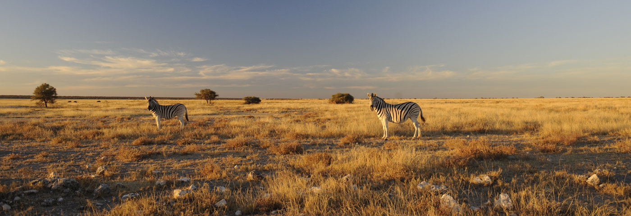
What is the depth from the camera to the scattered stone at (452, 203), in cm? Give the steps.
Opposite edges: (440, 197), (462, 210)
Real size across the view ~ 35.9 cm
Apparent size = sqrt((462 - 440)**2 + (210 - 197)**2) = 26 px
Focal length ~ 270 px
Distance = focal length * real size / apparent size = 270 * 35.9 / 26 = 372.8 cm
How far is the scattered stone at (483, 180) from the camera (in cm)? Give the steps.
Opposite edges: (473, 178), (492, 181)
Real size across the view ~ 37.5 cm
Apparent size = sqrt((492 - 473)**2 + (181 - 178)**2) = 19 px
Distance = focal length * real size / apparent size = 270 * 37.5 / 19 = 532.9 cm
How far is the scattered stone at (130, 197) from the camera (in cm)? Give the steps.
Opposite edges: (120, 198), (138, 193)
Real size across the view ~ 31.5 cm
Apparent size = sqrt((138 - 120)**2 + (198 - 193)**2) = 19 px
Distance = focal length * real size / apparent size = 270 * 31.5 / 19 = 447.6 cm
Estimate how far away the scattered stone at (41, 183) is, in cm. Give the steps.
Opposite edges: (30, 183), (50, 183)
Real size across the view ~ 38.2 cm
Apparent size = 50 - 30 = 20 px
Distance = focal length * real size / apparent size = 270 * 38.2 / 20 = 515.7 cm
